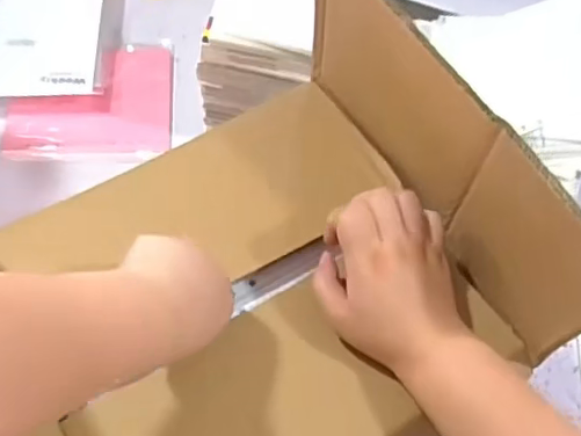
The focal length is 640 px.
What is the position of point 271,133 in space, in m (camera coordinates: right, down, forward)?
(-0.018, -0.067, 0.558)

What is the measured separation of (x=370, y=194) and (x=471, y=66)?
35.6 cm

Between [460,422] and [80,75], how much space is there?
2.061 feet

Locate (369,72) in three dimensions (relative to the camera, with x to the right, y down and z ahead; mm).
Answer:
(56, -103, 504)

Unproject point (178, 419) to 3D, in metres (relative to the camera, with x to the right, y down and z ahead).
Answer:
(-0.080, 0.143, 0.433)

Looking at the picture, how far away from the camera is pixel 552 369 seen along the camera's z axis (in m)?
0.714

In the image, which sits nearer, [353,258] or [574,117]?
[353,258]

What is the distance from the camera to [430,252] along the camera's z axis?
45.8 centimetres

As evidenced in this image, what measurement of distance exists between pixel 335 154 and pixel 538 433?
0.267m

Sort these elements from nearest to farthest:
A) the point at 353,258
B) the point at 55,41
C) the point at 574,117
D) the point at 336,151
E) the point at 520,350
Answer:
the point at 353,258
the point at 520,350
the point at 336,151
the point at 574,117
the point at 55,41

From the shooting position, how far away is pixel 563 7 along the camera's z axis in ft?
2.553

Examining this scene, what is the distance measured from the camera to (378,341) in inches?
17.28

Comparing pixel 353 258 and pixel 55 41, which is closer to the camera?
pixel 353 258

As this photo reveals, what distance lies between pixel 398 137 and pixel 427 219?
0.250 feet

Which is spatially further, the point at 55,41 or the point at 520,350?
the point at 55,41

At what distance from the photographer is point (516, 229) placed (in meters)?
0.433

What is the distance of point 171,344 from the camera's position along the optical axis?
362 millimetres

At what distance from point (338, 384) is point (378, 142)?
0.668ft

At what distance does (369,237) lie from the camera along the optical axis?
0.436m

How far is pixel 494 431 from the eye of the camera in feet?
1.311

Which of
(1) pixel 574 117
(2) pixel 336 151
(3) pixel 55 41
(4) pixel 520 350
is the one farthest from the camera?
(3) pixel 55 41

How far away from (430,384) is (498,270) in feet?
0.341

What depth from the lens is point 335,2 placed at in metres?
0.500
